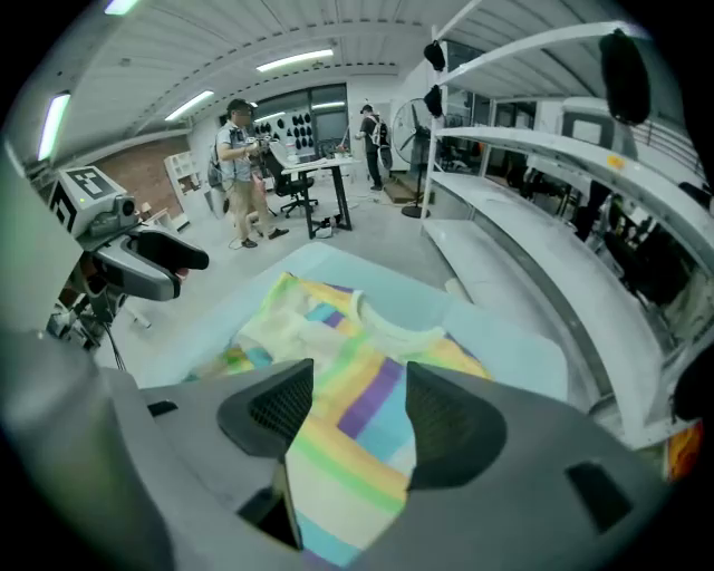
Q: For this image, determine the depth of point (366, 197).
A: 9.2 feet.
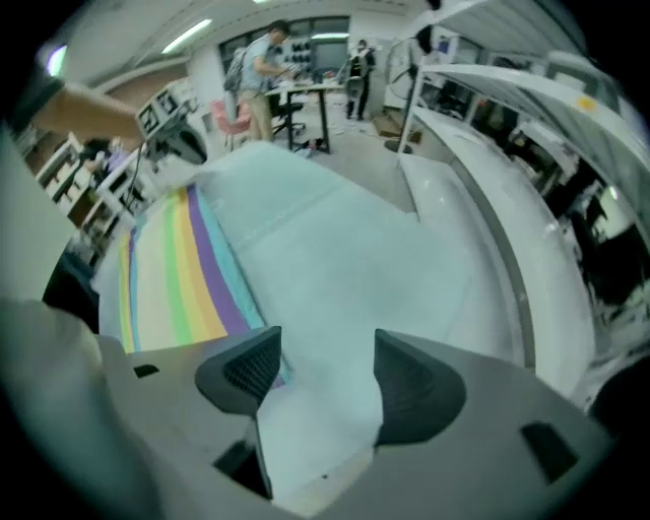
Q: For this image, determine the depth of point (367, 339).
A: 0.4 feet.
